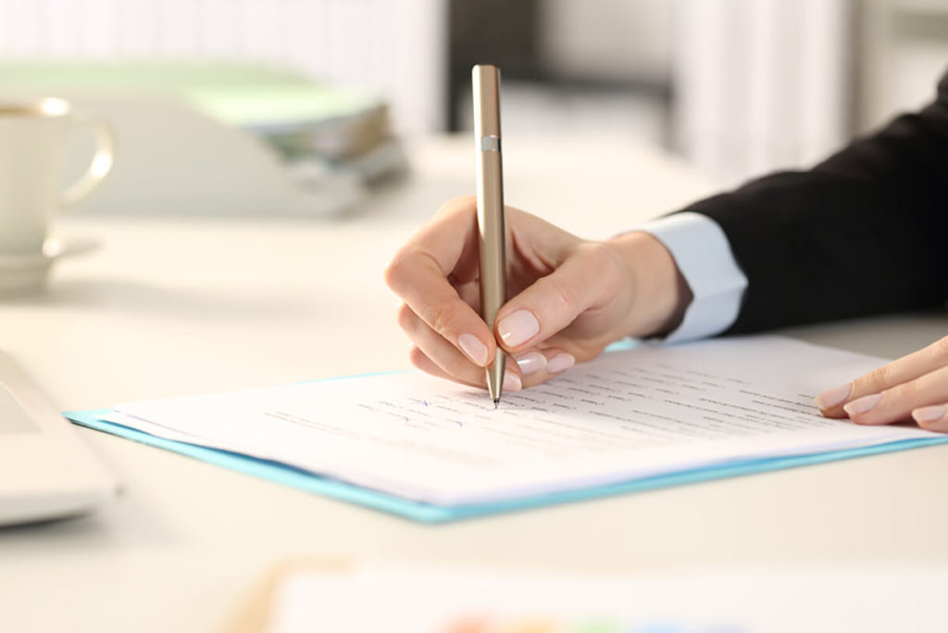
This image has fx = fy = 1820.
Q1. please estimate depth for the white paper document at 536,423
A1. About 69.6 cm.

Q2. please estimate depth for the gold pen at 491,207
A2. About 75.1 cm.

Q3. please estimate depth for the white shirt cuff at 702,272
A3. About 86.0 cm.

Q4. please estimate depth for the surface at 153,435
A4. About 69.2 cm.

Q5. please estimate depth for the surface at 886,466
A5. About 66.2 cm.

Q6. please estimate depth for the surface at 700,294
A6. About 84.3 cm.

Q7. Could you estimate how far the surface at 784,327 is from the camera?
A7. Close to 88.4 cm.

